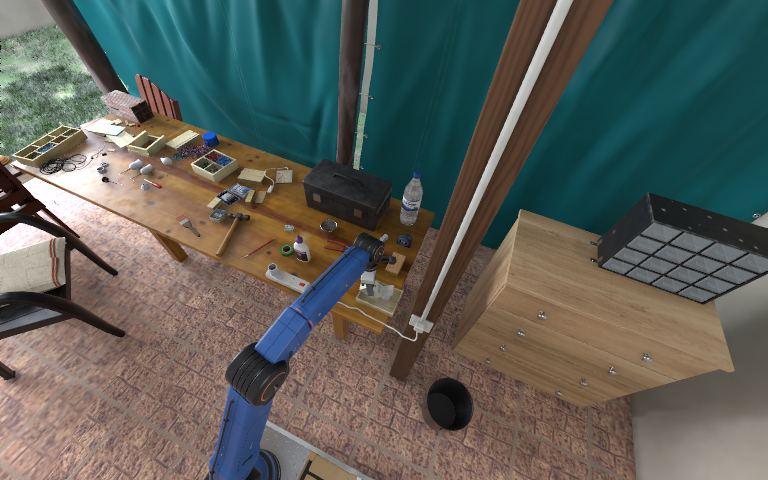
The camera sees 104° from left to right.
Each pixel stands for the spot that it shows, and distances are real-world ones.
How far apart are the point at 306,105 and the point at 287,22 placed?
1.660 ft

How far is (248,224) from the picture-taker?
149.2 centimetres

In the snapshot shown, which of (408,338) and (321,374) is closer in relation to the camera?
(408,338)

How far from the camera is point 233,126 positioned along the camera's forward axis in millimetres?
2683

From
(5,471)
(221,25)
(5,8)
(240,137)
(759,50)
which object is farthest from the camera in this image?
(5,8)

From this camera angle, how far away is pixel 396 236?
151.6 centimetres

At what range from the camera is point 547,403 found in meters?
1.808

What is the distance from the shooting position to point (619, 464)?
1.648m

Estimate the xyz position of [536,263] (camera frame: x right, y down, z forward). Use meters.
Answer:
(0.637, 0.098, 1.254)

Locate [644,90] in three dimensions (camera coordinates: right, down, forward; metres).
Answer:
(1.194, -0.685, 1.376)

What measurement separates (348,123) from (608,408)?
92.99 inches

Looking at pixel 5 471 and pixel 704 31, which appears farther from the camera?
pixel 5 471

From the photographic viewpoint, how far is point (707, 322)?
1145 mm

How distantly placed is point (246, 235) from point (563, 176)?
1.835m

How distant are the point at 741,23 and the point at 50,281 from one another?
10.456 feet

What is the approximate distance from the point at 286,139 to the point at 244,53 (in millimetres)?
646

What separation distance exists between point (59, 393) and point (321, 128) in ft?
7.376

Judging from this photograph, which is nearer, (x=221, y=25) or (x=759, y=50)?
(x=759, y=50)

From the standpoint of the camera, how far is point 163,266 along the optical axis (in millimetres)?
2171

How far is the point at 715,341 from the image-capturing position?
3.607 ft

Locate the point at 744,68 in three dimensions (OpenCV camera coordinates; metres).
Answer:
(1.408, -0.670, 1.173)

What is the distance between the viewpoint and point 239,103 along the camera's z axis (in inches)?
96.02

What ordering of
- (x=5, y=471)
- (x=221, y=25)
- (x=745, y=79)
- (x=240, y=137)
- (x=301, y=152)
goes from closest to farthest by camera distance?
(x=745, y=79) → (x=5, y=471) → (x=221, y=25) → (x=301, y=152) → (x=240, y=137)
